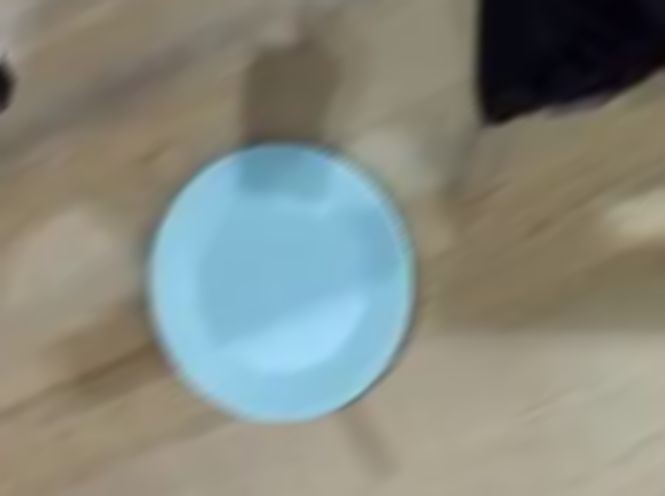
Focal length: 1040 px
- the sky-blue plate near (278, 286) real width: 5 inches.
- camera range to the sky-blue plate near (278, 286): 17 inches.
